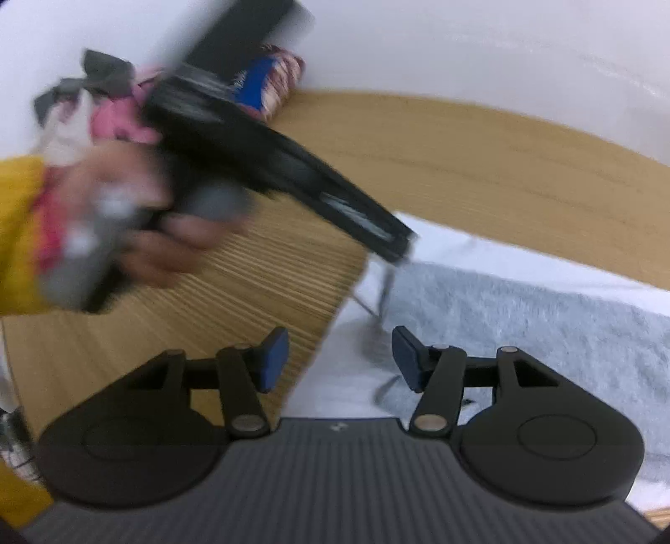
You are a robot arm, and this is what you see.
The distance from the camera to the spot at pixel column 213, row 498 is 4 centimetres.
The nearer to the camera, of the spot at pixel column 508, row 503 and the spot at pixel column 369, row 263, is the spot at pixel column 508, row 503.
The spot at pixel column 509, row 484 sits 4 centimetres from the camera.
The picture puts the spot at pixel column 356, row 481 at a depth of 4 centimetres.
